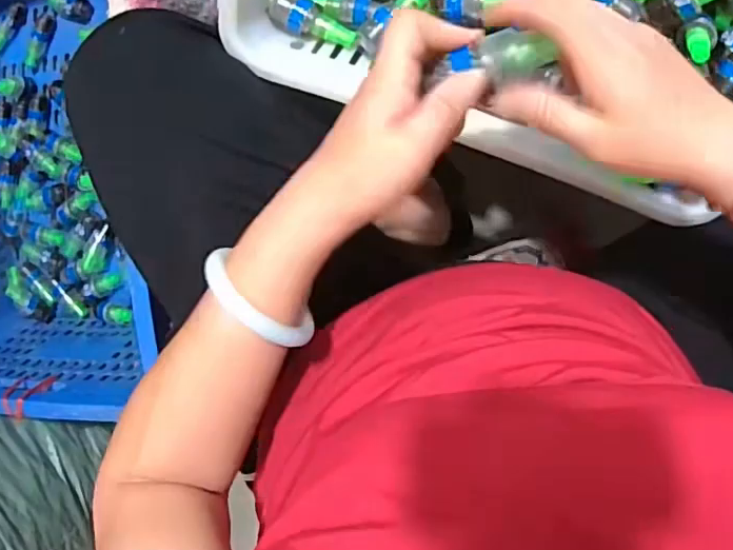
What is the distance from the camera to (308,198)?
1.082 ft

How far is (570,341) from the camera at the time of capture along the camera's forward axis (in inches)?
14.08

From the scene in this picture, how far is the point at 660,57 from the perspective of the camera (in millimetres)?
281

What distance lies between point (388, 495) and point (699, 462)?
0.434 ft

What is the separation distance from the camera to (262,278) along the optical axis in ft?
1.133

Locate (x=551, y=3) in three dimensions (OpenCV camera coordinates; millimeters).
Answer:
(88, -135, 291)

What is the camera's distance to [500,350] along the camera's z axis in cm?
35.9

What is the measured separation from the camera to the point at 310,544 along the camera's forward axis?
0.810ft

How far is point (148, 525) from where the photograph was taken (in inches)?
13.05

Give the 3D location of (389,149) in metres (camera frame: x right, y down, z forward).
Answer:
(0.011, -0.061, 0.315)

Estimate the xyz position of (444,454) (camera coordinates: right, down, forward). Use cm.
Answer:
(3.2, 7.7, 27.0)

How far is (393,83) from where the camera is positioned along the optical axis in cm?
31.4

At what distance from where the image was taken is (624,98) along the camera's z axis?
0.285 m
